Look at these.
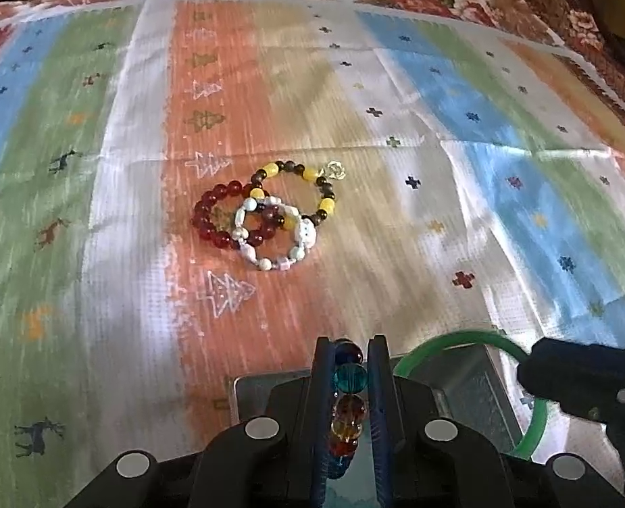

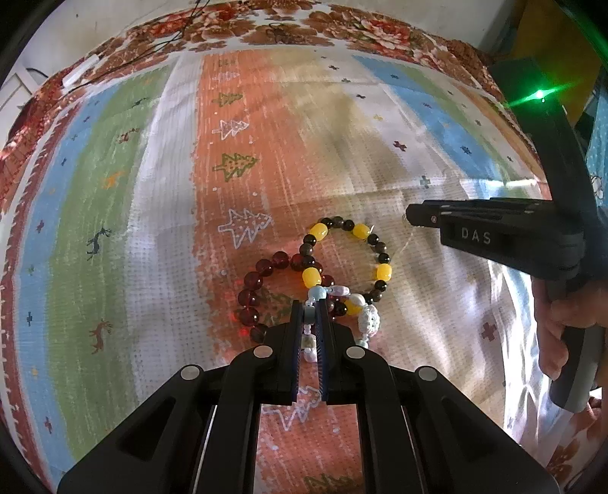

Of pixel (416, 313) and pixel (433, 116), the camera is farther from pixel (433, 116).
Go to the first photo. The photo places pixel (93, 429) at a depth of 213 mm.
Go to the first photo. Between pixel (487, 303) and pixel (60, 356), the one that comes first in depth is pixel (60, 356).
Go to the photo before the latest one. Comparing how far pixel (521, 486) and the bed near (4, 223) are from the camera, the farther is the bed near (4, 223).
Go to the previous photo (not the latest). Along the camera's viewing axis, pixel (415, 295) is 318 mm out.
